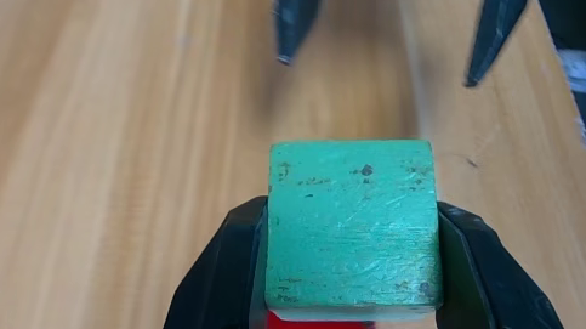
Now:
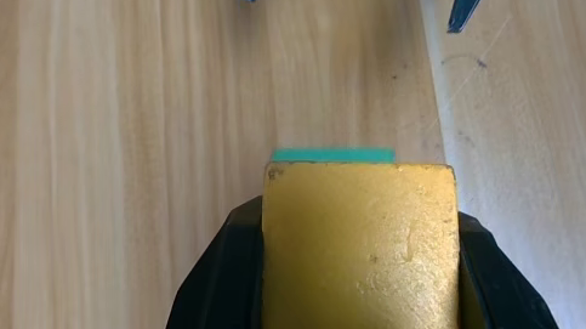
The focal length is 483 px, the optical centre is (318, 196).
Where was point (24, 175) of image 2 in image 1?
[0, 219]
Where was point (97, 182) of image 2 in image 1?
[73, 234]
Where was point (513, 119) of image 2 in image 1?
[503, 215]
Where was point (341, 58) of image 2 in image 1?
hidden
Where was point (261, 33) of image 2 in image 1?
[265, 118]
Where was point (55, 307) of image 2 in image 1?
out of view
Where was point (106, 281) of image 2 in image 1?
out of view
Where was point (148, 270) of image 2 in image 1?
out of view
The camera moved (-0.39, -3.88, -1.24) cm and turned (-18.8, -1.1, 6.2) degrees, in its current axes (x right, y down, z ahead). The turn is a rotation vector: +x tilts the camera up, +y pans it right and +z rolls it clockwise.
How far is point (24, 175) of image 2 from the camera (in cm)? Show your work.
In image 1: (0, 219)
Lens distortion: small
With the camera's turn undone = (0, 219) rotated by (18.8, 1.1, -6.2) degrees = (0, 93)
Parallax in y = 93 - 175 = -82 px
Pixels from centre = 93 - 196 = -103 px
Depth = (focal length * move down - pixels from centre * move ahead) / parallax = (483 * (-3.88) - (-103) * (-1.24)) / (-82) = (-1874.04 - 127.72) / (-82) = -2001.76 / (-82) = 24.4 cm
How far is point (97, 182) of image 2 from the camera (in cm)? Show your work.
In image 1: (73, 234)
Lens distortion: small
With the camera's turn undone = (73, 234) rotated by (18.8, 1.1, -6.2) degrees = (77, 100)
Parallax in y = 100 - 182 = -82 px
Pixels from centre = 100 - 196 = -96 px
Depth = (focal length * move down - pixels from centre * move ahead) / parallax = (483 * (-3.88) - (-96) * (-1.24)) / (-82) = (-1874.04 - 119.04) / (-82) = -1993.08 / (-82) = 24.3 cm
